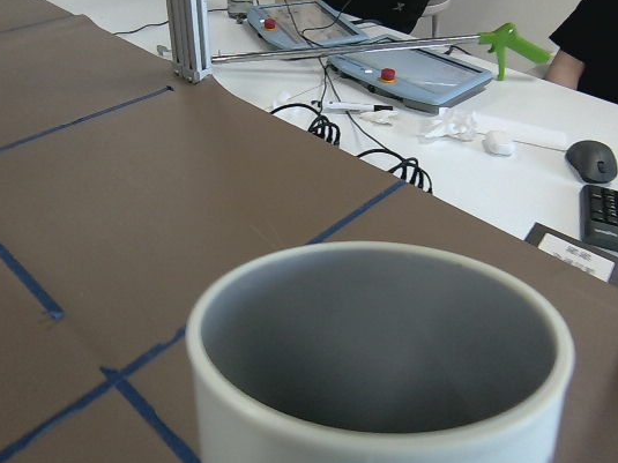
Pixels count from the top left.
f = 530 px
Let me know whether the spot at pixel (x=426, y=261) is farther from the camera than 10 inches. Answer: nope
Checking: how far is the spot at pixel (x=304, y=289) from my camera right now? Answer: 14.7 centimeters
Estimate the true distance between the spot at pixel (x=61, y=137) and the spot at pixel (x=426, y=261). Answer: 68.7 centimeters
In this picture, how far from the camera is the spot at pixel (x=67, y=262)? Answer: 53.3 centimeters
